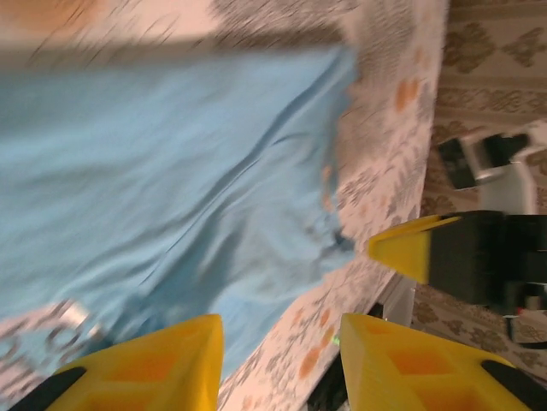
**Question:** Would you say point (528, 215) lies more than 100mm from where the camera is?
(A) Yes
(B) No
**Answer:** A

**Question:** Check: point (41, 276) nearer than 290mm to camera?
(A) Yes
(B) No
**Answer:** A

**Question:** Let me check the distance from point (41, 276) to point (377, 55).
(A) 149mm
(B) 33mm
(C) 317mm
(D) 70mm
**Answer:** C

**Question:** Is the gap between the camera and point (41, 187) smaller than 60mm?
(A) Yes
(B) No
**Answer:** B

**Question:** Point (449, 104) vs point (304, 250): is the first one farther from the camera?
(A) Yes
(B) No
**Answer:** A

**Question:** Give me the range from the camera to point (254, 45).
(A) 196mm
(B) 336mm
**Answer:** A

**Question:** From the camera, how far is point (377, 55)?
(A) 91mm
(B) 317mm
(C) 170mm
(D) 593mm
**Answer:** B

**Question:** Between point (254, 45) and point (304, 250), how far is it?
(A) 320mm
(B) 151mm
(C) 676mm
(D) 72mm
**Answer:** B

